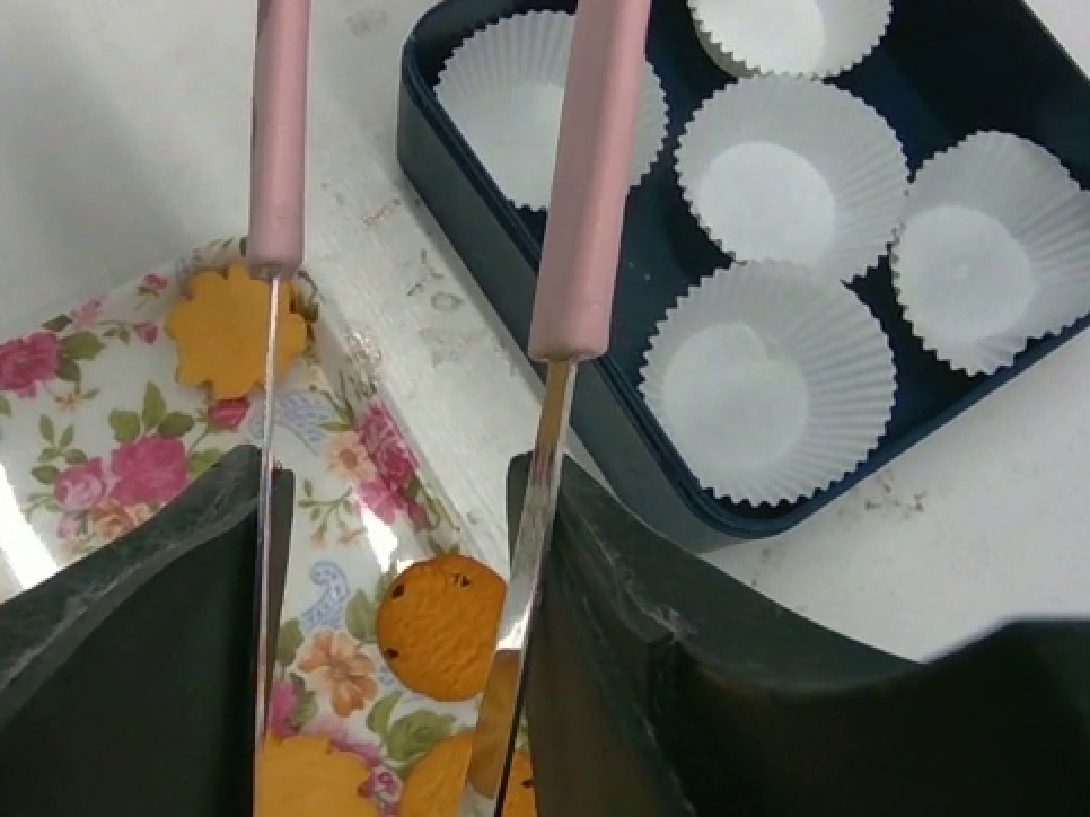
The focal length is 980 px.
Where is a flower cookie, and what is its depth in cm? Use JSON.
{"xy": [220, 319], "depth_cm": 31.0}
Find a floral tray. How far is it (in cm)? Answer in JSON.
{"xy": [12, 466], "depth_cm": 30.7}
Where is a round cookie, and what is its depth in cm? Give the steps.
Position in the image: (438, 612)
Edges: (423, 694), (450, 557)
Span in the image = √((450 - 423)² + (694 - 557)²) = 140 px
Real span ≈ 4.1 cm
Distance = focal length × real span / span in the image = 980 × 4.1 / 140 = 28.7 cm
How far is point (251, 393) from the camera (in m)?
0.317
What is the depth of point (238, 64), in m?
0.355
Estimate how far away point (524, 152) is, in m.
0.346
